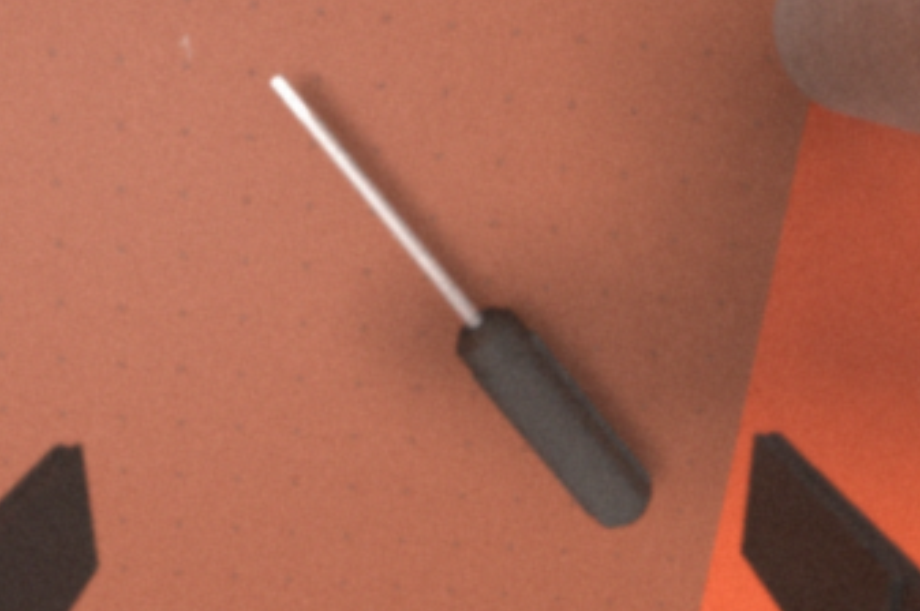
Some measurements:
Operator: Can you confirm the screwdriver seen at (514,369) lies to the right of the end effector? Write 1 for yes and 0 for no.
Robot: 1
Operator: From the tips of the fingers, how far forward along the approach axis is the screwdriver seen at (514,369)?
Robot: 6.3 centimeters
